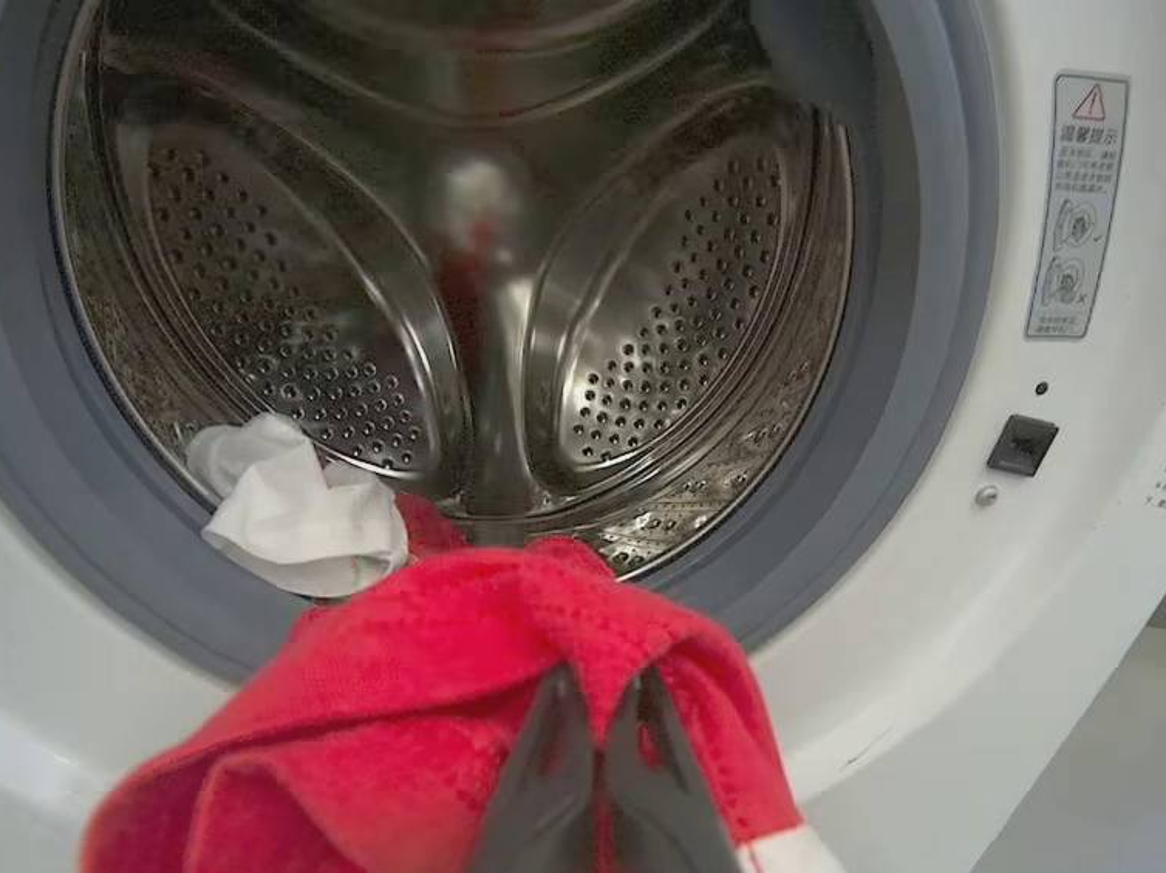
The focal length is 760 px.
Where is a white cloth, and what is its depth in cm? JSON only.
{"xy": [303, 523], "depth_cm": 30.2}
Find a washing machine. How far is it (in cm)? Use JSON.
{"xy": [441, 241], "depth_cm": 47.6}
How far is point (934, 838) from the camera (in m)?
0.363
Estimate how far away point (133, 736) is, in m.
0.270
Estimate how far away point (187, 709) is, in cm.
26.9
